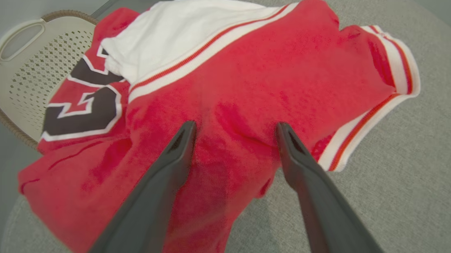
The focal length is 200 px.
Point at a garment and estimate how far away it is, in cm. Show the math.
Position in the image: (234, 65)
Edge pixels: (52, 231), (329, 8)
Size in pixels = sqrt((329 - 52)^2 + (231 - 8)^2) = 356 px
Actual size ≈ 21.7 cm
Depth = focal length * actual size / size in pixels = 200 * 21.7 / 356 = 12.2 cm
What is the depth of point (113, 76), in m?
0.134
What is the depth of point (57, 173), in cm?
8.6
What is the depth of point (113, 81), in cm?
13.2
